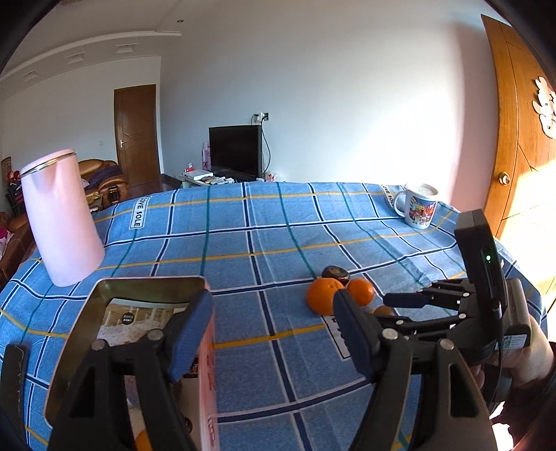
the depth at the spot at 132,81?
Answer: About 2.541 meters.
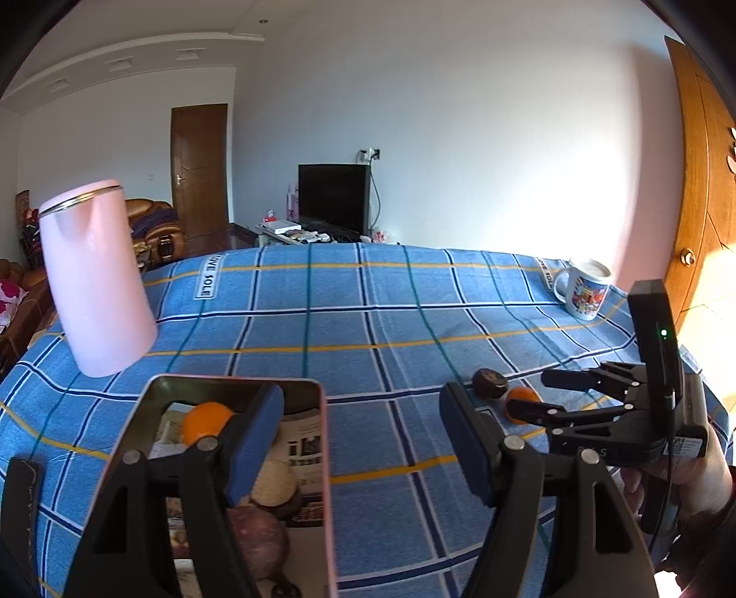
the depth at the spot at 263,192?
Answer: About 2.909 meters.
